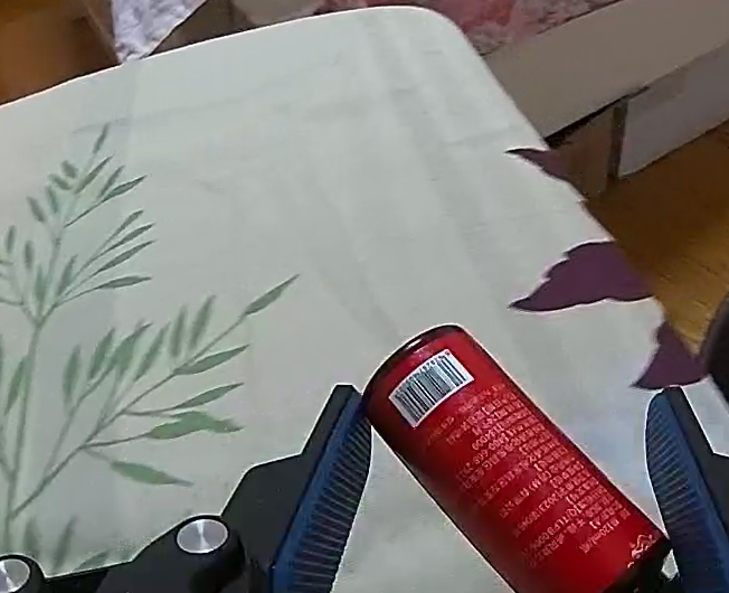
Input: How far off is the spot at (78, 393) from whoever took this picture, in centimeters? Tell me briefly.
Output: In this image, the depth of the spot at (78, 393) is roughly 20.2 cm.
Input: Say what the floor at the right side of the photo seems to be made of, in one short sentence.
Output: The floor seems to be made of wood.
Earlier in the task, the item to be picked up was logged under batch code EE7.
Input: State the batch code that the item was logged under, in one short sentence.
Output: The item was logged under batch code EE7.
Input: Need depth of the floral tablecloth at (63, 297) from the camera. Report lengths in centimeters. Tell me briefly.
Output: The distance between the lens and the floral tablecloth at (63, 297) is 23.2 cm.
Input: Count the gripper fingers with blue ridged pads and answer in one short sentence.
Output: There are two gripper fingers with blue ridged pads.
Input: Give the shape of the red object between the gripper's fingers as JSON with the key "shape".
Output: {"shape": "cylinder"}
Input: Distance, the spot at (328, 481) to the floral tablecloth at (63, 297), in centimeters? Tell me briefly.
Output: distance from the spot at (328, 481) to the floral tablecloth at (63, 297) is roughly 16.9 cm
